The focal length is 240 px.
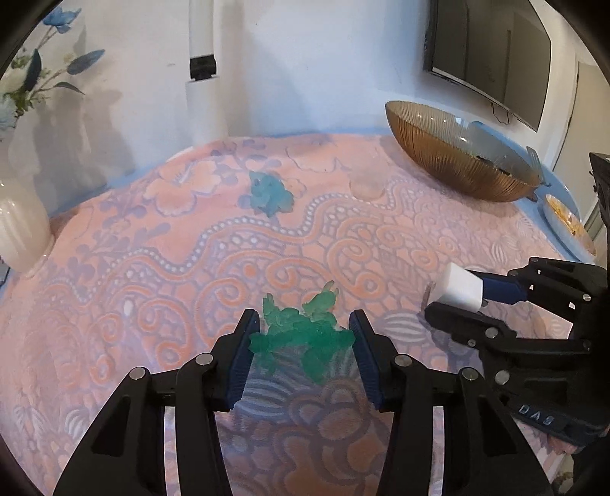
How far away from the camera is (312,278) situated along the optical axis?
0.520 ft

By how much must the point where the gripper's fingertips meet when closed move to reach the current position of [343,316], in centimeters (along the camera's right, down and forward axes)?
(2.5, 0.3, 0.9)

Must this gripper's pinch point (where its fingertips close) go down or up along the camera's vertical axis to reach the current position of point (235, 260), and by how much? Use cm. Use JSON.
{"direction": "up", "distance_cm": 3.1}

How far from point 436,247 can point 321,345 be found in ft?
0.468

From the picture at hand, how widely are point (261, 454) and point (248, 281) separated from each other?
0.356ft

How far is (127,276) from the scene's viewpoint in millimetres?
149

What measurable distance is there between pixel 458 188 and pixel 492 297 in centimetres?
17.8

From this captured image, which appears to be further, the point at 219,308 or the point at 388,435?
the point at 219,308

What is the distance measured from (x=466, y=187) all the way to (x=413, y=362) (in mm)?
243

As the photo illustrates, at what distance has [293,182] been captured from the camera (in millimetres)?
233

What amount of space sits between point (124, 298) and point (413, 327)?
20.5cm

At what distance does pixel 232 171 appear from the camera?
223mm

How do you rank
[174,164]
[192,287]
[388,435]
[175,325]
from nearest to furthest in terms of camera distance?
[388,435]
[175,325]
[192,287]
[174,164]

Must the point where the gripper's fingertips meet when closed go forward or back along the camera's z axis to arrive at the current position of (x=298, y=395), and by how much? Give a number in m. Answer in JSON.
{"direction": "back", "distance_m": 0.024}

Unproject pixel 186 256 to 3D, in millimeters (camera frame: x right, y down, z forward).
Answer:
(-90, 1, 166)

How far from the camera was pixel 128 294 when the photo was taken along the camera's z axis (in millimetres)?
138

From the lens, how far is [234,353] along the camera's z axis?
8.2 centimetres

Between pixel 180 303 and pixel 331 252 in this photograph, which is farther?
pixel 331 252

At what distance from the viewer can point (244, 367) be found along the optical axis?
0.086 m

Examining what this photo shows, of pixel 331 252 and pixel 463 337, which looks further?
pixel 331 252

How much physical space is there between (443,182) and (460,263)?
13.9 cm

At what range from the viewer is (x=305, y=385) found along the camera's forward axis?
110 mm

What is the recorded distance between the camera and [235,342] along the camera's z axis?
0.089m

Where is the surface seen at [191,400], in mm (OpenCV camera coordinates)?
(-33, 44, 55)

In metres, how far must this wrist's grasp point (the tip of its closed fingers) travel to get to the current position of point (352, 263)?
0.060

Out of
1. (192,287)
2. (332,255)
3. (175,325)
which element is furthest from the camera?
(332,255)

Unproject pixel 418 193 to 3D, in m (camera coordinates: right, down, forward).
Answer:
(0.133, -0.070, 0.240)
